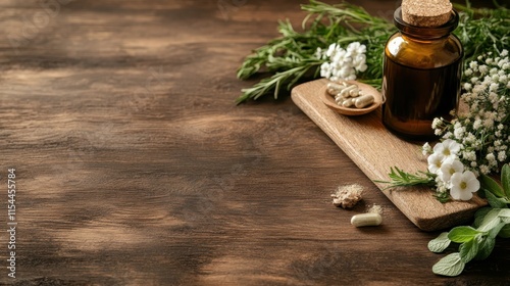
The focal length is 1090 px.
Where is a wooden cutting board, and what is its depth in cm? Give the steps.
Location: (384, 157)
Endpoints: (298, 86), (463, 223)
Size in pixels = √((463 - 298)² + (223 - 86)²) = 214 px
True size ≈ 15.7 cm
Depth = focal length · true size / size in pixels = 1090 · 15.7 / 214 = 80.0 cm
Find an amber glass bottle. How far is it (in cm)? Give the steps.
Location: (420, 77)
Endpoints: (409, 139), (453, 10)
Size in pixels = √((453 - 409)² + (139 - 10)²) = 136 px
True size ≈ 9.8 cm
Depth = focal length · true size / size in pixels = 1090 · 9.8 / 136 = 78.5 cm
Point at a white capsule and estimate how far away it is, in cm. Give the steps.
Location: (366, 220)
Endpoints: (351, 221), (381, 219)
Size in pixels = √((381 - 351)² + (221 - 219)²) = 30 px
True size ≈ 2.1 cm
Depth = focal length · true size / size in pixels = 1090 · 2.1 / 30 = 76.3 cm
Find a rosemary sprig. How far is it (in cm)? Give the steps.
Location: (408, 179)
Endpoints: (375, 180), (435, 179)
Size in pixels = √((435 - 375)² + (180 - 179)²) = 60 px
True size ≈ 4.1 cm
Depth = focal length · true size / size in pixels = 1090 · 4.1 / 60 = 74.5 cm
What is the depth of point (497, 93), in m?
0.774
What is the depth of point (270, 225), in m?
0.750
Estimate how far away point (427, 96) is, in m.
0.784
